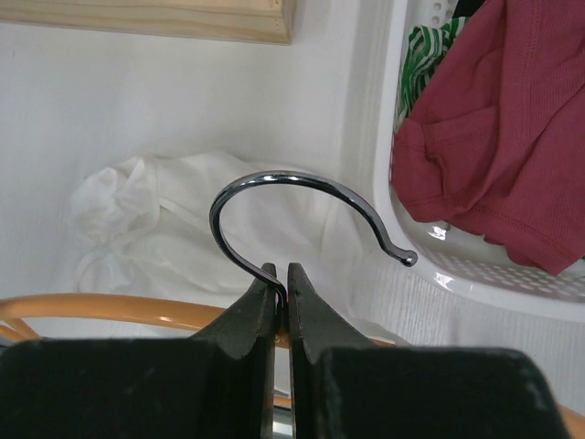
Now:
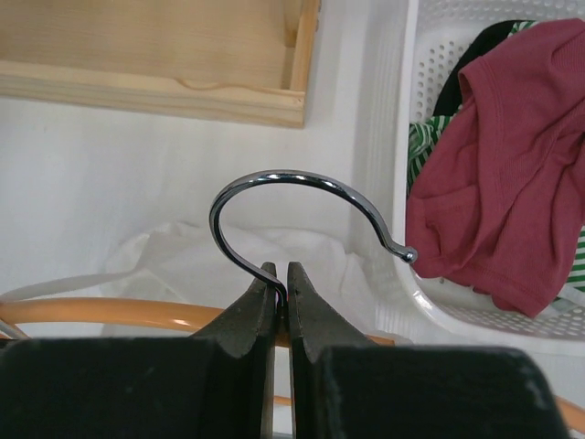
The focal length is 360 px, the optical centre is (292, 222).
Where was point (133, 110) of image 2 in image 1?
[100, 27]
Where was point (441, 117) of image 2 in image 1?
[461, 19]
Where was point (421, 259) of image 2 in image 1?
[417, 199]
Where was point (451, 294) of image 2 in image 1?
[458, 243]
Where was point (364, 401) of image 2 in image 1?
on the gripper
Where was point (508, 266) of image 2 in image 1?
[528, 210]
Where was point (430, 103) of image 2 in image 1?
[450, 4]
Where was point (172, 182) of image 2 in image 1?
[143, 111]
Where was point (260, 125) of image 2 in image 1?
[241, 41]
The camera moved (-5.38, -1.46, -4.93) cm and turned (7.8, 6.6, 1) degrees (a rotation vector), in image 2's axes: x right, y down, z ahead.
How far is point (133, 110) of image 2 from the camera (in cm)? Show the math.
Same point in image 1: (100, 27)
Lens distortion: small
Without the rotation = (100, 27) rotated by (-7.8, -6.6, -1) degrees = (54, 79)
Disparity in x = 54 - 133 = -79 px
Pixels from centre = 54 - 292 = -238 px
Depth = (focal length × move right - pixels from centre × move ahead) / disparity = (360 × (-5.38) - (-238) × (-4.93)) / (-79) = (-1936.8 - 1173.34) / (-79) = -3110.14 / (-79) = 39.4 cm
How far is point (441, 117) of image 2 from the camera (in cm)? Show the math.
Same point in image 1: (461, 19)
Lens distortion: small
Without the rotation = (461, 19) rotated by (-7.8, -6.6, -1) degrees = (401, 84)
Disparity in x = 401 - 441 = -40 px
Pixels from centre = 401 - 292 = 109 px
Depth = (focal length × move right - pixels from centre × move ahead) / disparity = (360 × (-5.38) - 109 × (-4.93)) / (-40) = (-1936.8 - (-537.37)) / (-40) = -1399.43 / (-40) = 35.0 cm
